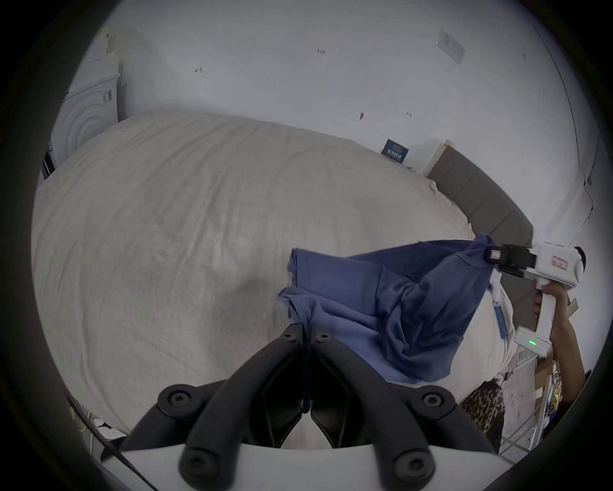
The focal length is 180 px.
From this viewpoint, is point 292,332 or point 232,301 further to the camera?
point 232,301

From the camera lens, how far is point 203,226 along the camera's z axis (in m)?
0.274

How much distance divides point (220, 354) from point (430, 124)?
1446 mm

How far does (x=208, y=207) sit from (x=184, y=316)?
0.201 metres

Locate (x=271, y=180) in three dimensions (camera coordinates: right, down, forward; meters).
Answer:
(-0.085, -0.155, 0.407)

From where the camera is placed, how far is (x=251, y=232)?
299mm

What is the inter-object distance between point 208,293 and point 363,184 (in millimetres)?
532

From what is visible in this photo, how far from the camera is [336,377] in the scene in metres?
0.062

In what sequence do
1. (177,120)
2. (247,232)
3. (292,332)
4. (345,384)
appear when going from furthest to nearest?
(177,120), (247,232), (292,332), (345,384)

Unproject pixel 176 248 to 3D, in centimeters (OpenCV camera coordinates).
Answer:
(-20.2, 0.4, 23.3)

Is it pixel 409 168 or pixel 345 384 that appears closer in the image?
pixel 345 384

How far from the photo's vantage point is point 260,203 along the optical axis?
0.349m

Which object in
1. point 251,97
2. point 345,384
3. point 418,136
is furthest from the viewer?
point 418,136

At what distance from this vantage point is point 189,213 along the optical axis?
10.96 inches

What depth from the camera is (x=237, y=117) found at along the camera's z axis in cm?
74.2

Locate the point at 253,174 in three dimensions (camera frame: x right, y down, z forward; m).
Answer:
(-0.130, -0.172, 0.403)

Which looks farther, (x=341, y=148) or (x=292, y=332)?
(x=341, y=148)

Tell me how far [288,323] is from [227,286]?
0.097 m

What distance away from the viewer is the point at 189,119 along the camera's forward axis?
1.966ft

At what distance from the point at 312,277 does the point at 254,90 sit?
3.418 feet

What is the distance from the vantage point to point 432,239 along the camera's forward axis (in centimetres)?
48.8

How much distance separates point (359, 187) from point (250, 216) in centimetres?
36.3

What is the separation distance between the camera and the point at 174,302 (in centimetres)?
18.9
